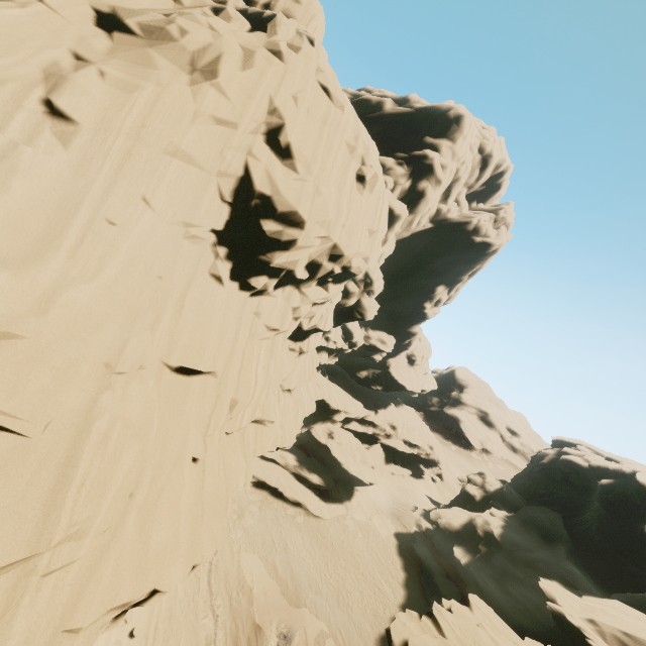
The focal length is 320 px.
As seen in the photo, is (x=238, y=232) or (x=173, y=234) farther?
(x=238, y=232)

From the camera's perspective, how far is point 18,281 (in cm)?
557

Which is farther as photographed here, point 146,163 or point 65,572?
point 146,163

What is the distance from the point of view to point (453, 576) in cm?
3089

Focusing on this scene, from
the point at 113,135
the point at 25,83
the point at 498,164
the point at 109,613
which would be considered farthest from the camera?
the point at 498,164

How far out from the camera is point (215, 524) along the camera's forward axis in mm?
9117

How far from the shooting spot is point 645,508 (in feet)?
90.6

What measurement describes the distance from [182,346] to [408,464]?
5588cm

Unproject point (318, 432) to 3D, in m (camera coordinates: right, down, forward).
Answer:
(-0.57, 13.71, 40.44)

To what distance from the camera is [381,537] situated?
34031 mm

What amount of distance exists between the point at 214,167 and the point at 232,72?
9.73 feet

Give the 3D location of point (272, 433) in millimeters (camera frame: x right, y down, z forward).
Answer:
(-2412, 5229, 15281)

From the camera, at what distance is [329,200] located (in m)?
14.7

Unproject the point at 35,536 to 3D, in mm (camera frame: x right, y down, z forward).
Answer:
(-3952, 2938, 4445)

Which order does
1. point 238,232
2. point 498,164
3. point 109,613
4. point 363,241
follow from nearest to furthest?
point 109,613, point 238,232, point 363,241, point 498,164

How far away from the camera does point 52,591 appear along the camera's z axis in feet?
16.5

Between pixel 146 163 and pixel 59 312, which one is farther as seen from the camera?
pixel 146 163

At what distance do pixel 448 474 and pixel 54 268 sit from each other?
71.3 metres

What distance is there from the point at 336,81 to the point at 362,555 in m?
37.9

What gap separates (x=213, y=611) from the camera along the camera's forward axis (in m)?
22.6

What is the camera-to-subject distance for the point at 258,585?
25.0 meters

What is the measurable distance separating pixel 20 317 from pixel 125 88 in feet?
22.7

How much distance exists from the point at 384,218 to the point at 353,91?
22.9 m
